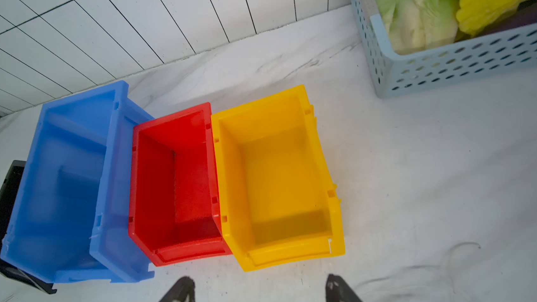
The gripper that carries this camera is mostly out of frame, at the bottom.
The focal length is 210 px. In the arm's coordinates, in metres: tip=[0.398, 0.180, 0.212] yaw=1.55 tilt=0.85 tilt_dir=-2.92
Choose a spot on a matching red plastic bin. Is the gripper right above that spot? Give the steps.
Matching red plastic bin: at (174, 206)
Where the gripper would land: (300, 264)
Offset right in the picture ≈ -0.191 m
Offset up in the picture ≈ 0.075 m
Picture right, in the arm's axes = (cos(yaw), sin(yaw)) = (cos(1.55), sin(1.55)) = (0.021, 1.000)
Picture up, in the arm's axes = (-sin(yaw), cos(yaw)) = (-1.000, 0.021)
Move = offset right × picture right + offset up × picture up = -0.191 × (0.021, 1.000) + 0.075 × (-1.000, 0.021) = (-0.079, -0.189) m
New position = tip + move = (0.398, 0.180) + (-0.079, -0.189) = (0.319, -0.009) m
Distance to move = √((-0.079)² + (-0.189)²) = 0.205 m
Lined up (within 0.02 m)? 0.205 ≥ 0.02, so no
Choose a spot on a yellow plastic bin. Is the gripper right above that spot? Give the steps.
Yellow plastic bin: at (280, 202)
Where the gripper would land: (300, 264)
Offset right in the picture ≈ -0.024 m
Offset up in the picture ≈ 0.074 m
Picture right, in the arm's axes = (cos(yaw), sin(yaw)) = (cos(1.55), sin(1.55)) = (0.021, 1.000)
Picture up, in the arm's axes = (-sin(yaw), cos(yaw)) = (-1.000, 0.021)
Move = offset right × picture right + offset up × picture up = -0.024 × (0.021, 1.000) + 0.074 × (-1.000, 0.021) = (-0.075, -0.022) m
New position = tip + move = (0.398, 0.180) + (-0.075, -0.022) = (0.323, 0.158) m
Distance to move = √((-0.075)² + (-0.022)²) = 0.078 m
Lined up (within 0.02 m)? 0.078 ≥ 0.02, so no
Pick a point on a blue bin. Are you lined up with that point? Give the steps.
Blue bin: at (67, 242)
Where the gripper would land: (300, 264)
Offset right in the picture ≈ -0.341 m
Offset up in the picture ≈ 0.024 m
Picture right, in the arm's axes = (cos(yaw), sin(yaw)) = (cos(1.55), sin(1.55)) = (0.021, 1.000)
Picture up, in the arm's axes = (-sin(yaw), cos(yaw)) = (-1.000, 0.021)
Move = offset right × picture right + offset up × picture up = -0.341 × (0.021, 1.000) + 0.024 × (-1.000, 0.021) = (-0.031, -0.340) m
New position = tip + move = (0.398, 0.180) + (-0.031, -0.340) = (0.367, -0.160) m
Distance to move = √((-0.031)² + (-0.340)²) = 0.341 m
Lined up (within 0.02 m)? 0.341 ≥ 0.02, so no
